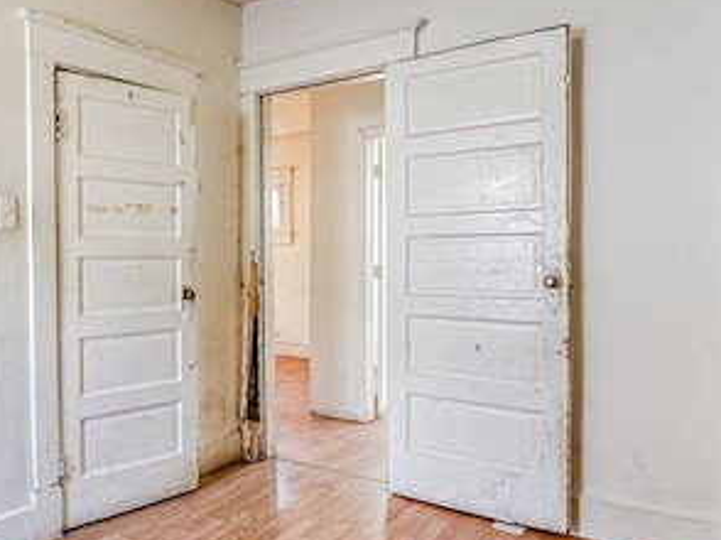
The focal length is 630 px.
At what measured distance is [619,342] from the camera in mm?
2802

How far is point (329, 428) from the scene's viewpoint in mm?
4350

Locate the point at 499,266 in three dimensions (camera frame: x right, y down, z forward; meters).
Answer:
(0.54, -0.02, 2.90)

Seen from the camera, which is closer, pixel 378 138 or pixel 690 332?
pixel 690 332

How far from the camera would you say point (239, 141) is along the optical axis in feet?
11.5

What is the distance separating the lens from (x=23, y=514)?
225 centimetres

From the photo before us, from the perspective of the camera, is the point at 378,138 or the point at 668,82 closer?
the point at 668,82

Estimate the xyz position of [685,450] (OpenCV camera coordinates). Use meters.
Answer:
(1.15, 0.67, 2.71)

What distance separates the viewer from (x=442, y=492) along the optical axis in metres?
3.03

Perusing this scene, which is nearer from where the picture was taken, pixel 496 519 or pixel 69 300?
pixel 69 300

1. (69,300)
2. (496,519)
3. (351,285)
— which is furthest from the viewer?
(351,285)

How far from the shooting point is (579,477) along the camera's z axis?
286 cm

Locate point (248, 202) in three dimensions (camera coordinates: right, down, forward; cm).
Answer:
(-67, -39, 353)

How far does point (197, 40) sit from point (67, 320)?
1666 mm

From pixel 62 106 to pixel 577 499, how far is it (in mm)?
2679

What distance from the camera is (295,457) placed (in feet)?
12.0

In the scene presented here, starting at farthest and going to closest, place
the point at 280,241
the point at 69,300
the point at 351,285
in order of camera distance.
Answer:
1. the point at 280,241
2. the point at 351,285
3. the point at 69,300

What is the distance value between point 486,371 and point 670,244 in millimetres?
850

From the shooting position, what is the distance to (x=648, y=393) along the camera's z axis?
9.07ft

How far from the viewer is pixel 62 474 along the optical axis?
241 centimetres

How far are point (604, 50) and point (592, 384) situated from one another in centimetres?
135

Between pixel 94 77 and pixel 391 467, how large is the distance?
228 centimetres

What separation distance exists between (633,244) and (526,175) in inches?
18.9
